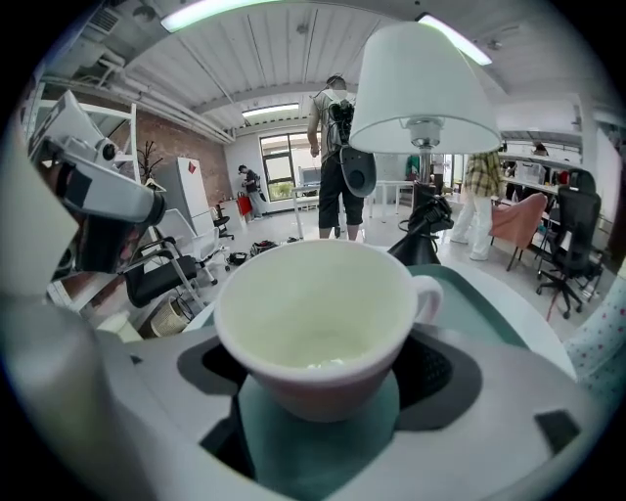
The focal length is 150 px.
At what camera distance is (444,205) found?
0.552 ft

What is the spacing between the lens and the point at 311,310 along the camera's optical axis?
104 mm

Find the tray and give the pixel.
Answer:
(468,305)

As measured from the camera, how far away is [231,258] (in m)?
1.727

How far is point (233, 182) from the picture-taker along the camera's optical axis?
394.0 centimetres

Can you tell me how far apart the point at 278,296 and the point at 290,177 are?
4.858 meters

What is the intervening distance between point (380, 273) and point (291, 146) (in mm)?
5021

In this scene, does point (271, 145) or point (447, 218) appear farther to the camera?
point (271, 145)

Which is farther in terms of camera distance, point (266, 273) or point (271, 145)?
point (271, 145)

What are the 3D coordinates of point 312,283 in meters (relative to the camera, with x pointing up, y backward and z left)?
(-0.025, -0.106, 0.003)

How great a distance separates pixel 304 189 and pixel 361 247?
2.028 meters

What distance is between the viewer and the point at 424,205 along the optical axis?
18.9 cm

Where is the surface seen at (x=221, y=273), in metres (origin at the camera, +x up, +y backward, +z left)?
(-0.289, -1.568, 1.134)

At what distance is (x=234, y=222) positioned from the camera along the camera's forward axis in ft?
10.884

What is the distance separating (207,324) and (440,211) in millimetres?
352

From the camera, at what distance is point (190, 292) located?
2.408 feet

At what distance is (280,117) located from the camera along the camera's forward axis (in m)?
3.249

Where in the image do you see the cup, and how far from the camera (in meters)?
[318,314], 0.103 meters

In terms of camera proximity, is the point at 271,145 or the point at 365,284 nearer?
the point at 365,284
